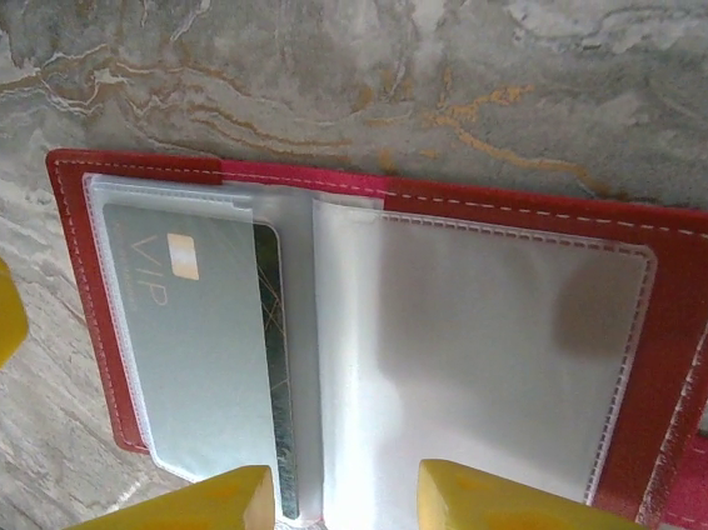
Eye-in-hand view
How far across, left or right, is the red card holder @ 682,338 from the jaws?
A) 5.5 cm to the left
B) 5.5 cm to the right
B
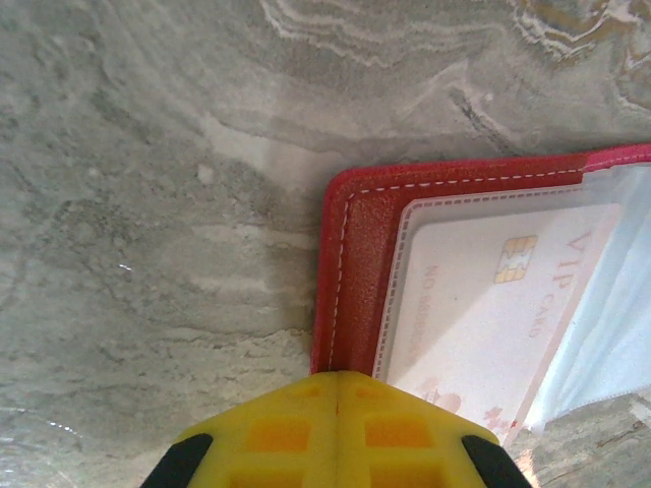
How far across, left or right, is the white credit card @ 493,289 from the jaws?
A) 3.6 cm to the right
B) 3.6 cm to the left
A
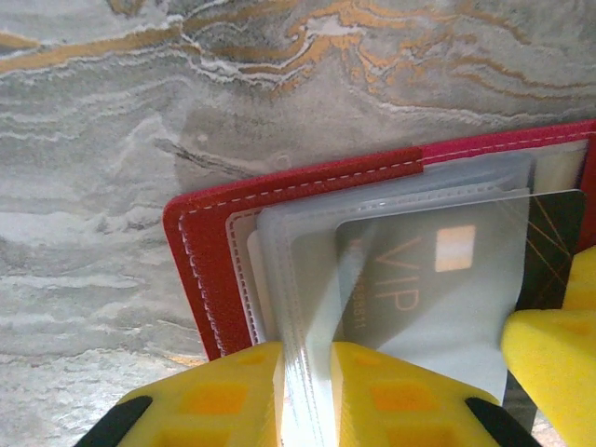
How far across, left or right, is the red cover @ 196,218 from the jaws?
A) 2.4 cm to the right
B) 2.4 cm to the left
B
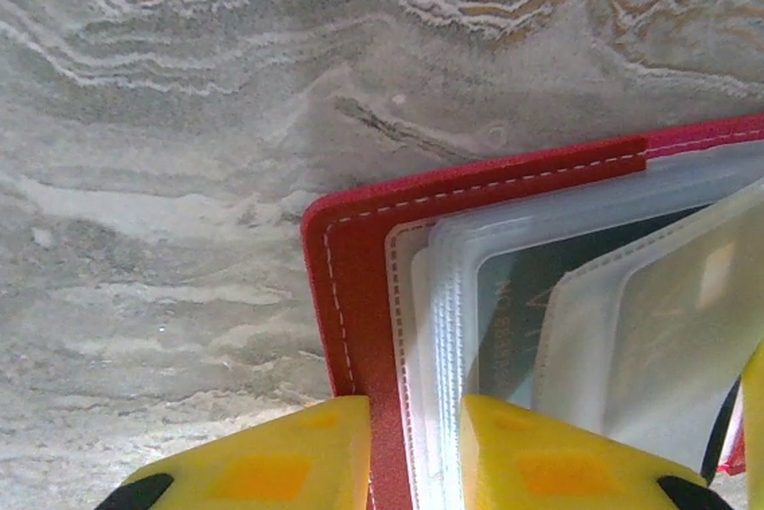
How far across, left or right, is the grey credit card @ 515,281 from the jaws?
1.6 cm to the right
